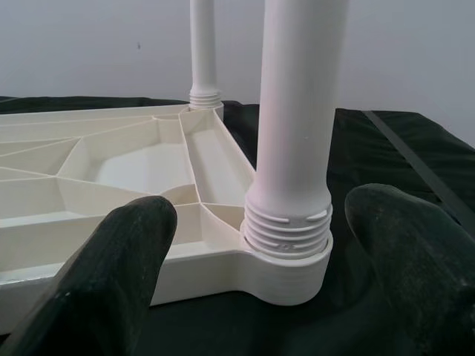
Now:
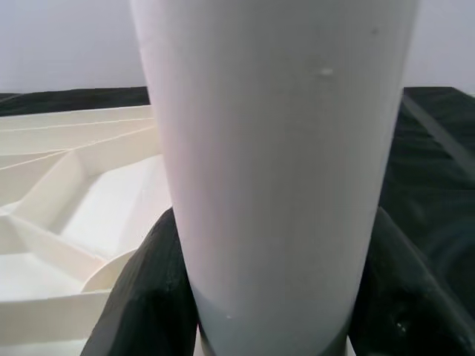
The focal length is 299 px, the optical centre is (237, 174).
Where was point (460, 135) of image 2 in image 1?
[418, 149]
